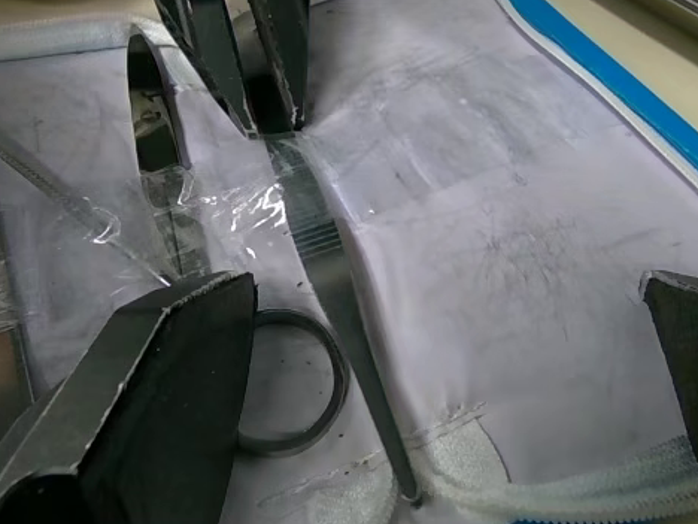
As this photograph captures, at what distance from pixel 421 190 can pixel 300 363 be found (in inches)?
1.91

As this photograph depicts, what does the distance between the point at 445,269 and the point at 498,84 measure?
64 mm

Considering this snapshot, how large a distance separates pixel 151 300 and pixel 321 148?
7.1 centimetres

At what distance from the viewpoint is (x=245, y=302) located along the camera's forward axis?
0.09 meters

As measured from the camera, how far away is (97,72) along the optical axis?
0.553 feet

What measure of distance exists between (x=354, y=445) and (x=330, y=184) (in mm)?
60

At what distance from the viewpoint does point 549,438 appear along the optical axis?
0.310ft

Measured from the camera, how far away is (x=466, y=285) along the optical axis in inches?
4.51

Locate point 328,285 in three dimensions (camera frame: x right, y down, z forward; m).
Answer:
(-0.004, 0.005, 0.114)

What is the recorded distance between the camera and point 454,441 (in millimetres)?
94

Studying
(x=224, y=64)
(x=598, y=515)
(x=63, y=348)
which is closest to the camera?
(x=598, y=515)

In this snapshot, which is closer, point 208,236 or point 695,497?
point 695,497

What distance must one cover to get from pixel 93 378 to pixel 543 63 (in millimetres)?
142

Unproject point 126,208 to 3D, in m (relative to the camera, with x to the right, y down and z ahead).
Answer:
(-0.050, -0.012, 0.133)

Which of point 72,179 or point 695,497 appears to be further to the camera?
point 72,179

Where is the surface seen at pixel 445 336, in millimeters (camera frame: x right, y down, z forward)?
(18, 14, 106)

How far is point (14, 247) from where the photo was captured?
0.12 meters

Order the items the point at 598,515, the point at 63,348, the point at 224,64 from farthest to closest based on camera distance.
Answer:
the point at 224,64 > the point at 63,348 > the point at 598,515

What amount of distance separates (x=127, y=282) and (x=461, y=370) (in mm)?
69

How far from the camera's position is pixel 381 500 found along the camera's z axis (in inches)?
3.51

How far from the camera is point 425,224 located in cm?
12.5

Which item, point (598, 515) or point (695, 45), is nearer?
point (598, 515)

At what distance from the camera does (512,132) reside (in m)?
0.14
